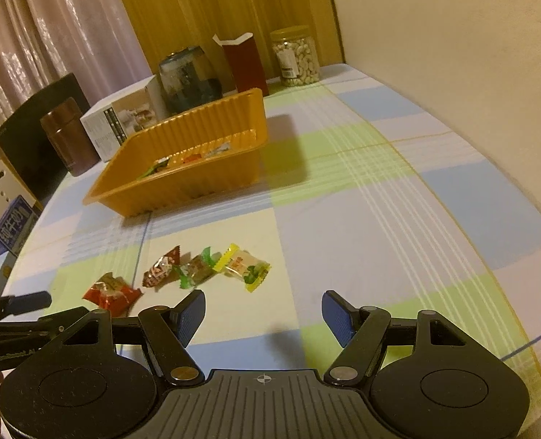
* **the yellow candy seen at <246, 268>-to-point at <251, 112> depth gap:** 19.6 centimeters
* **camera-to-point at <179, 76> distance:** 50.2 centimeters
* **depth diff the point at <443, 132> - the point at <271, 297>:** 10.6 centimeters
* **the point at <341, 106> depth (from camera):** 44.5 centimeters
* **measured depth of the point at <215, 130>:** 45.1 centimeters
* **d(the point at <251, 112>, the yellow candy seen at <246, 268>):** 29.6 centimeters
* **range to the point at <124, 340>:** 7.7 centimeters
